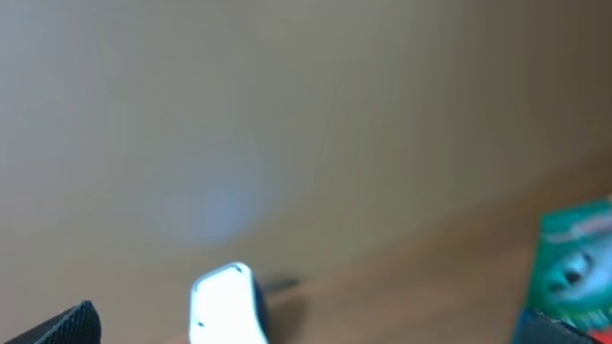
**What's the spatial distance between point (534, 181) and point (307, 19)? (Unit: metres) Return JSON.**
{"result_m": 0.409}

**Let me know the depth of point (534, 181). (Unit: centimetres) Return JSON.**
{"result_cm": 63.8}

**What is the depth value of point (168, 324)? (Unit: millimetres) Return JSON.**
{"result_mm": 699}

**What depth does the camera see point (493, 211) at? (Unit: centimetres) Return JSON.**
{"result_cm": 61.5}

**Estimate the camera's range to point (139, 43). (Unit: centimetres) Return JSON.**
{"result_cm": 58.2}

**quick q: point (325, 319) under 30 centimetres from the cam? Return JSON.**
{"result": false}

